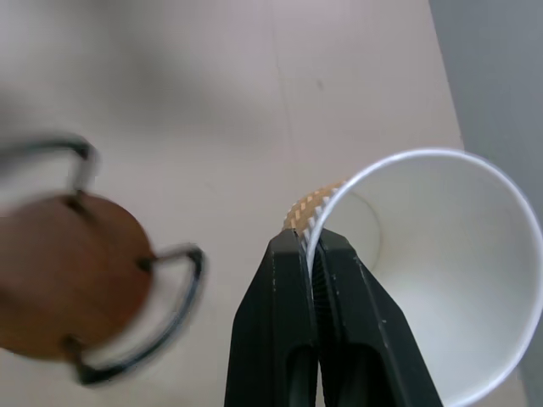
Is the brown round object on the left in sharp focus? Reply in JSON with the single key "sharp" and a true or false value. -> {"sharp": false}
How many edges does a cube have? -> 12 edges
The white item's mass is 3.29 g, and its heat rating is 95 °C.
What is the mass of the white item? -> 3.29 g
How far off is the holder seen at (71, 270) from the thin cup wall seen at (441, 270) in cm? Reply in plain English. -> About 21.7 cm, straight-line.
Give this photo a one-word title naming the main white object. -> Cup
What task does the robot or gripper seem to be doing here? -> Gripping a cup by its rim
